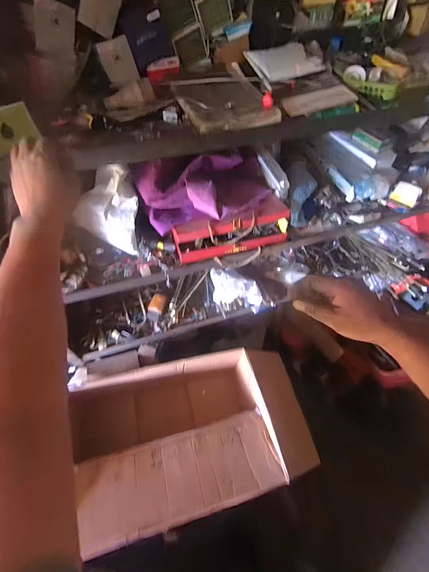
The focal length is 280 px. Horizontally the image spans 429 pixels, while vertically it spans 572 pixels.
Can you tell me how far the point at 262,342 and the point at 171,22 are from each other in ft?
3.888

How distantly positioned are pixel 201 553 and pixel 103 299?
1.000 metres

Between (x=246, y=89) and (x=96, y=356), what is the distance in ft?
3.359

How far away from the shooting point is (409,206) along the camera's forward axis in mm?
1043

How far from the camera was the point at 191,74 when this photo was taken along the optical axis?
2.391ft

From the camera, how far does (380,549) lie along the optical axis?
134.1 cm

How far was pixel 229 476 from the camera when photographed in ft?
2.790

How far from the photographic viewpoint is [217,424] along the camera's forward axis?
0.954 meters

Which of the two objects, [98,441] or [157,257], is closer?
[157,257]

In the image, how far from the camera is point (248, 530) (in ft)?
3.446

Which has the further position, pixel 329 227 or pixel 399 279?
pixel 399 279

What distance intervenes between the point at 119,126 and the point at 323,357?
1381mm

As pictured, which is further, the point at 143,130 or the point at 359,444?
the point at 359,444

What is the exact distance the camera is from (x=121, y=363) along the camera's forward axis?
1.117 metres

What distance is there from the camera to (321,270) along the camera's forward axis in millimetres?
1362

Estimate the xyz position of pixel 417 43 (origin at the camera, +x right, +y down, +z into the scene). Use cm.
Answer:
(60.0, -71.8, 79.5)

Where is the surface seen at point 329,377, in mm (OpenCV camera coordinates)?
(614, 487, 1481)

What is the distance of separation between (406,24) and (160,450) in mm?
1482

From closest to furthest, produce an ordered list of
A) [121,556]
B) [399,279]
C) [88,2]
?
1. [88,2]
2. [121,556]
3. [399,279]

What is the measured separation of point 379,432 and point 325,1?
5.670 feet

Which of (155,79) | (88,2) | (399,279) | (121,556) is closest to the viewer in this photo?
(88,2)

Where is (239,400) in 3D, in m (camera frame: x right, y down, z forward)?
(0.106, 0.488, 1.195)

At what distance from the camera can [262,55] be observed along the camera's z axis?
0.686m
